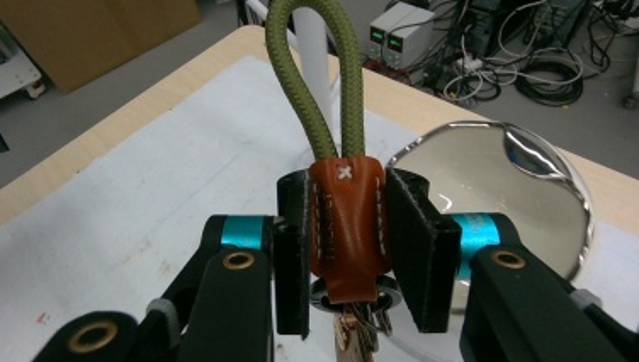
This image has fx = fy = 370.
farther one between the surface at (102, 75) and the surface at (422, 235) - The surface at (102, 75)
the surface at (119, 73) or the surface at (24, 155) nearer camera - The surface at (24, 155)
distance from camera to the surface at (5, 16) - 1.25 m
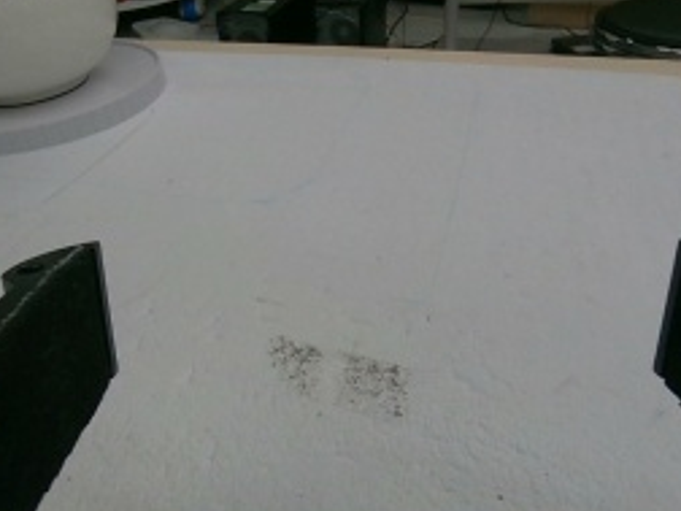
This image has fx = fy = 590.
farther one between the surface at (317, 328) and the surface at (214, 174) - The surface at (214, 174)
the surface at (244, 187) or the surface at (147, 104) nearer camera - The surface at (244, 187)
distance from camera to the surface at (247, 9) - 1.61 m
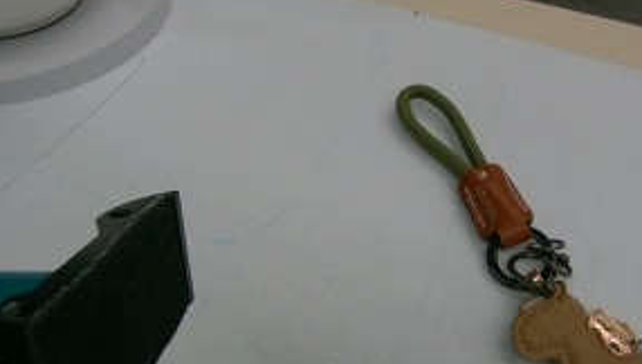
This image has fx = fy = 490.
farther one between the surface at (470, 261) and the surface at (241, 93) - The surface at (241, 93)
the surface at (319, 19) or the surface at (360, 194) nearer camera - The surface at (360, 194)
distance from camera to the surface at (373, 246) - 0.21 m
